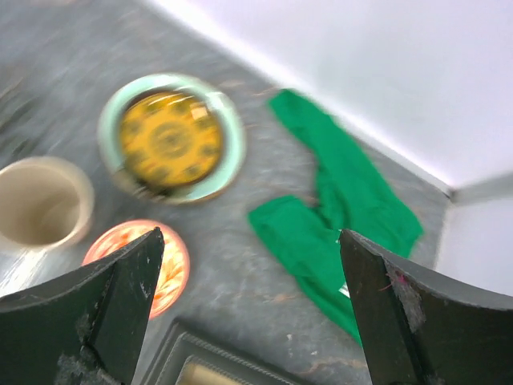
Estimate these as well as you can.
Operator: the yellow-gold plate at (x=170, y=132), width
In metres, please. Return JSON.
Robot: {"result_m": 0.142}
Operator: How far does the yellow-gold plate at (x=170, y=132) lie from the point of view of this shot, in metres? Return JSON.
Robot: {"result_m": 0.456}
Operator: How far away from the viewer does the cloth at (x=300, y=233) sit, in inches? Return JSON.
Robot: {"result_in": 18.3}
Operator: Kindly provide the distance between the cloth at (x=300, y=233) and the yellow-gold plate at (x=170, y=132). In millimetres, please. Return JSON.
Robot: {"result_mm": 240}
